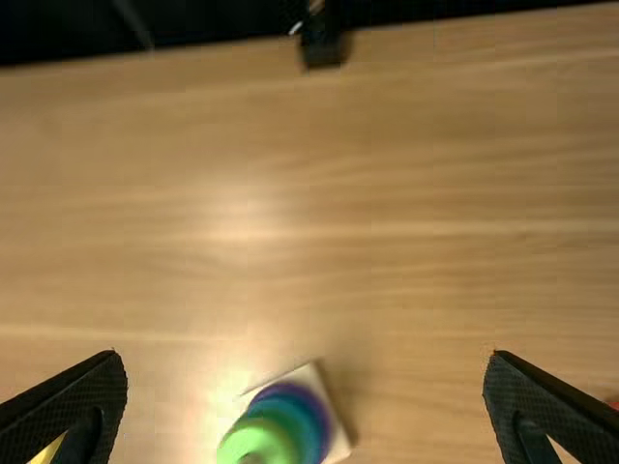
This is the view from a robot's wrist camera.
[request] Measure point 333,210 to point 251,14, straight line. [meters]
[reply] ~0.273 m
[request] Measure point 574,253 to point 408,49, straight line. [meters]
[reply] ~0.267 m
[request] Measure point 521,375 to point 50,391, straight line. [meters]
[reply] ~0.094 m
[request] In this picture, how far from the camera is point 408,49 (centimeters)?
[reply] ~41.0 cm
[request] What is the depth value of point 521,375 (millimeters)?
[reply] ~78 mm
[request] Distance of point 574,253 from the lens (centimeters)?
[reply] ~33.6 cm
